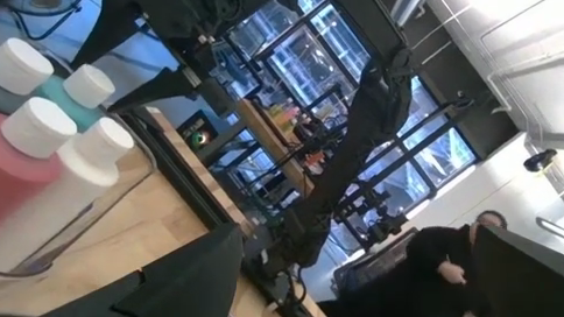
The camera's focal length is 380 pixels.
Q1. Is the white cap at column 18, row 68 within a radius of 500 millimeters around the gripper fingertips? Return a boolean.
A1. true

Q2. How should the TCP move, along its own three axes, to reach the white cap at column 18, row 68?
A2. 197 millimeters left, then 36 millimeters up, then 132 millimeters forward

